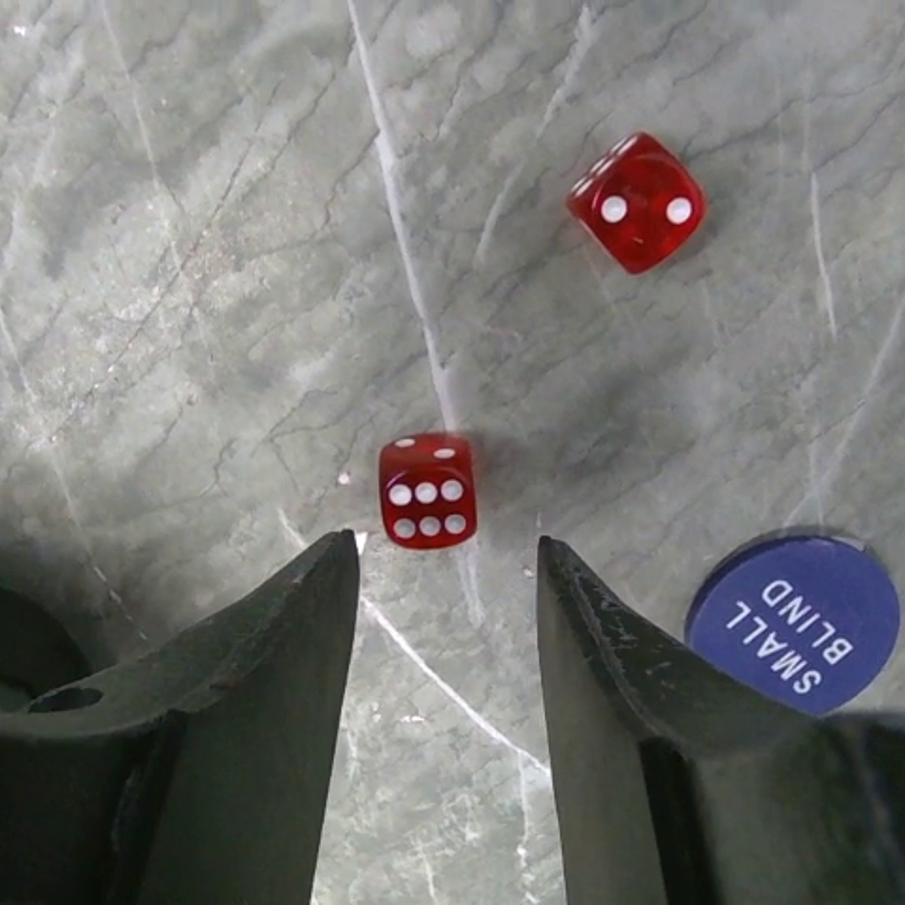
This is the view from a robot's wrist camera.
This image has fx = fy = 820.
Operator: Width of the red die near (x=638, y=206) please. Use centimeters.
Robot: Roughly 1.9 cm.
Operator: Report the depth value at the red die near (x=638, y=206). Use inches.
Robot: Roughly 5.2 in.
